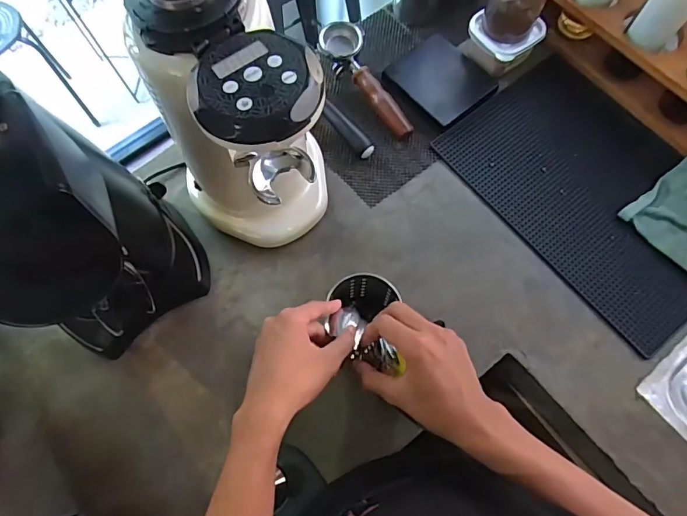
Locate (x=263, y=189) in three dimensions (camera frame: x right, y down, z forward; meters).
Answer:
(-0.094, -0.081, 0.532)

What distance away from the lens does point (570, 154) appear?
2.475 feet

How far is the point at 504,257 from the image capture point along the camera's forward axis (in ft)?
2.208

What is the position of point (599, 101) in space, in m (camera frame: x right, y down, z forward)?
(0.439, -0.267, 0.773)

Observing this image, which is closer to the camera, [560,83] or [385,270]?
[385,270]

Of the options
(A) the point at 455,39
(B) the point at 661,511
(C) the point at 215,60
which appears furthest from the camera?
(A) the point at 455,39

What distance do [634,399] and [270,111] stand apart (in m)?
0.605

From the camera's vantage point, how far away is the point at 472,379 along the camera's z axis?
17.28 inches

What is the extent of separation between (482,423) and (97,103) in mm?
2194

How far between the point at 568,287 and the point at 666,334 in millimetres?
144

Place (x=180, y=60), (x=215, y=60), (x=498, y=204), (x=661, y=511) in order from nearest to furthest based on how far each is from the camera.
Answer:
(x=215, y=60) < (x=180, y=60) < (x=661, y=511) < (x=498, y=204)

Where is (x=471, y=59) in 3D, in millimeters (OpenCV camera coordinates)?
(232, -359, 816)

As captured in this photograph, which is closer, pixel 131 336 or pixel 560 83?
pixel 131 336

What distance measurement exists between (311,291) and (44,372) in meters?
0.394

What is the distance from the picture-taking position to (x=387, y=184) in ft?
2.407

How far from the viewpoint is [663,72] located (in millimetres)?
700

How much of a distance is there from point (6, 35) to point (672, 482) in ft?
6.803

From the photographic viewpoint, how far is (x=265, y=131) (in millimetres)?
372

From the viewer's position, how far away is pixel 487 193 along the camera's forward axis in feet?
2.395

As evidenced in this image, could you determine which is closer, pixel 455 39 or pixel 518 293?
pixel 518 293

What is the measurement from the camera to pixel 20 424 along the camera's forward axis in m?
0.609

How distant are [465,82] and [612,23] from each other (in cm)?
24.5

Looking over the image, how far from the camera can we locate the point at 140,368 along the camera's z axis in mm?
642
